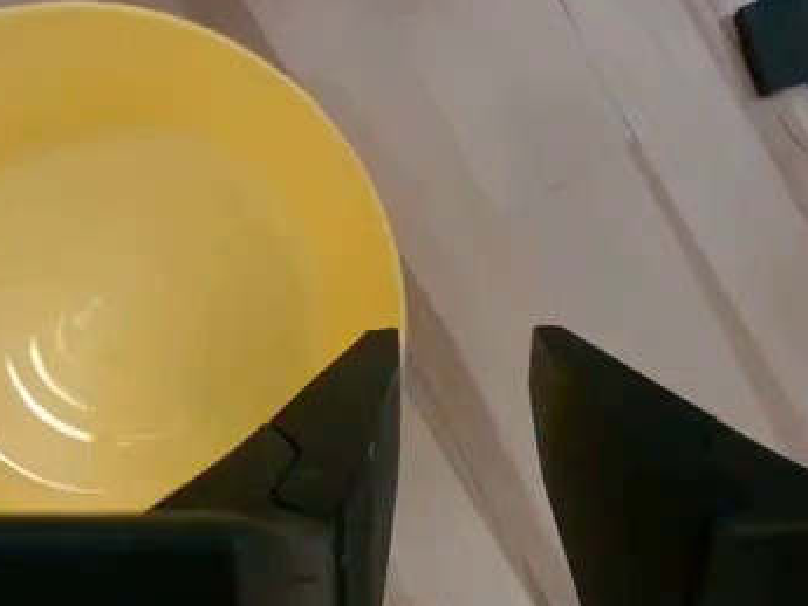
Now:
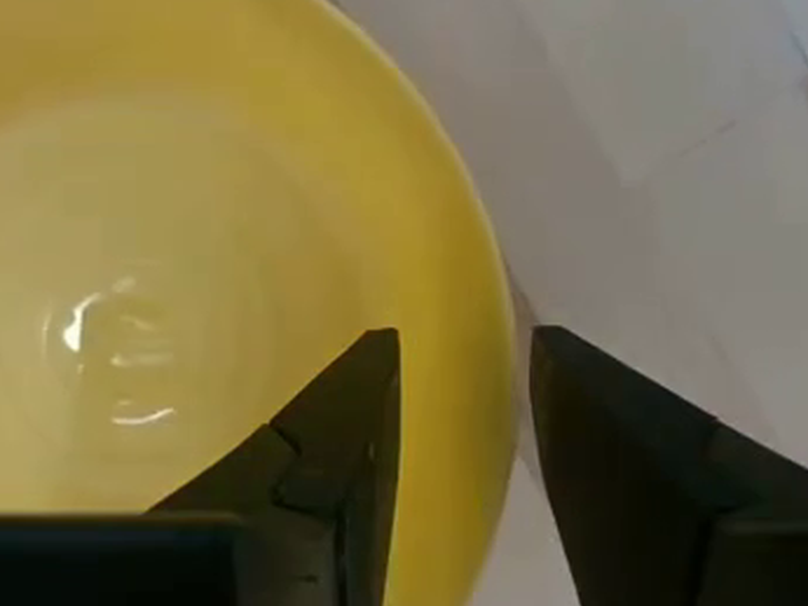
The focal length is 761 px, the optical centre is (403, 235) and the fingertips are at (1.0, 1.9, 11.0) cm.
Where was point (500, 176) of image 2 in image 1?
[411, 209]
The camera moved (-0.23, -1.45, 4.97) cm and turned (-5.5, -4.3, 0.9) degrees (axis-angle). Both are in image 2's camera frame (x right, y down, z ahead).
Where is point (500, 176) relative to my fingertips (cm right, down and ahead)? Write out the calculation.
In image 1: (411, 209)
Lens distortion: small
Corrected for the turn = (411, 209) rotated by (5.5, 4.3, -0.9) degrees = (468, 135)
Disparity in y = 135 − 176 = -41 px
Pixels from centre = 135 − 235 = -100 px
Depth = (focal length × move down − pixels from centre × move ahead) ÷ disparity = (761 × (-1.45) − (-100) × 4.97) ÷ (-41) = (-1103.45 − (-497)) ÷ (-41) = -606.45 ÷ (-41) = 14.8 cm
Right of the camera = (x − centre x) × depth ÷ focal length = (500 − 403) × 14.8 ÷ 761 = 1.9 cm
Down from the camera = (y − centre y) × depth ÷ focal length = (176 − 235) × 14.8 ÷ 761 = -1.1 cm
From the fingertips = (right, down, depth) − fingertips = (1.9, -1.1, 14.8) − (1.0, 1.9, 11.0) = (0.9, -3.0, 3.8) cm
Between the fingers? no
